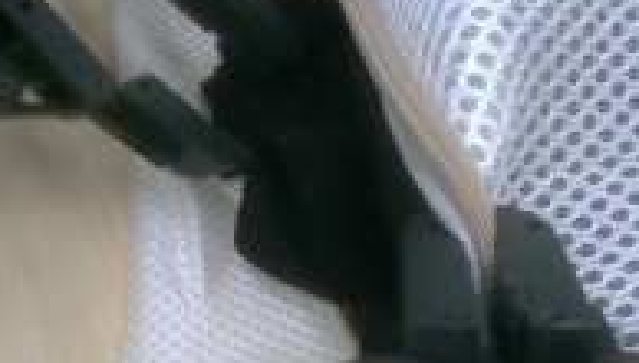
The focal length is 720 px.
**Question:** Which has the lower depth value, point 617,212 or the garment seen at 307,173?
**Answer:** point 617,212

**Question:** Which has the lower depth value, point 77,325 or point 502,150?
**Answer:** point 502,150

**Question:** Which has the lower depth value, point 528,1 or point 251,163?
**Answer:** point 528,1

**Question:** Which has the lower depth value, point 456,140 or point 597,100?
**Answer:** point 456,140

